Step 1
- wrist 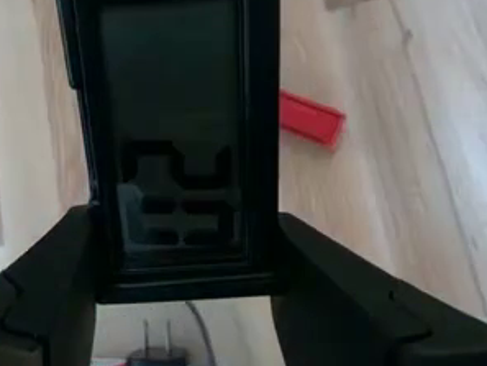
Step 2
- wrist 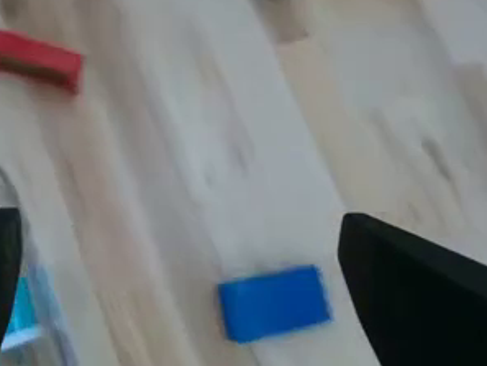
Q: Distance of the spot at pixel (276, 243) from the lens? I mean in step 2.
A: The camera depth at the spot at pixel (276, 243) is 36.0 centimetres.
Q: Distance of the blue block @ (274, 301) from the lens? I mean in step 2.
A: In camera coordinates, the blue block @ (274, 301) has a depth of 33.4 centimetres.
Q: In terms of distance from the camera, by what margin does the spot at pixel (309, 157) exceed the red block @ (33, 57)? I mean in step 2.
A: Relative to the camera, the spot at pixel (309, 157) is deeper than the red block @ (33, 57) by 8.1 centimetres.
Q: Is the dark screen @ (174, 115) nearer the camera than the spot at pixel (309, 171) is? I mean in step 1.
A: yes
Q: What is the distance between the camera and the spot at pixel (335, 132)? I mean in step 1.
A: The spot at pixel (335, 132) has a depth from the camera of 26.0 centimetres.
